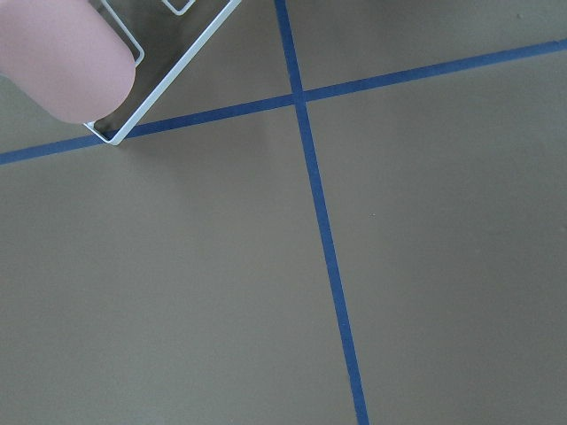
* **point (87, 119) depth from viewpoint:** 30.3 cm
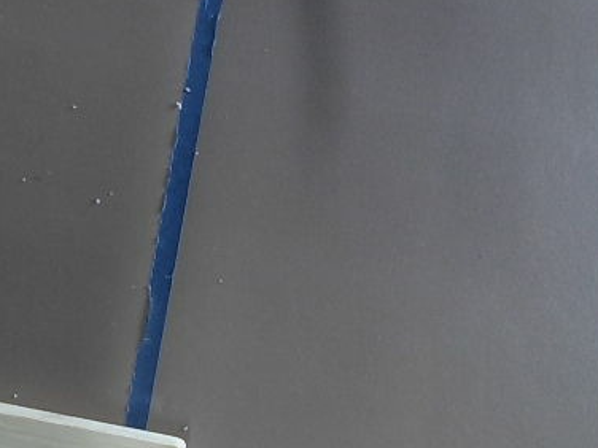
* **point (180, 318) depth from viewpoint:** 33.0 cm
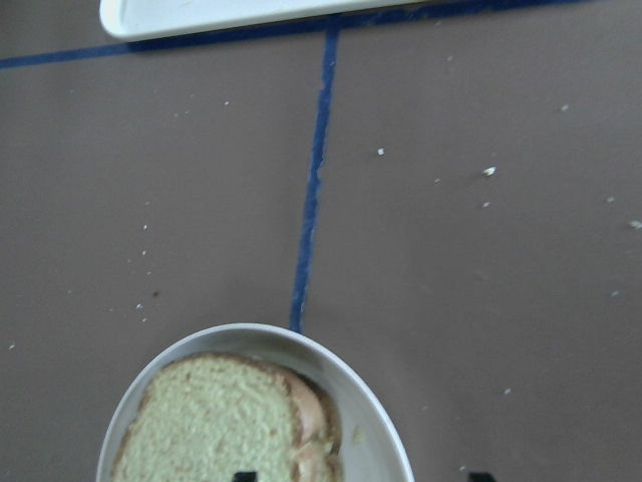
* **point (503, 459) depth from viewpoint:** 24.1 cm
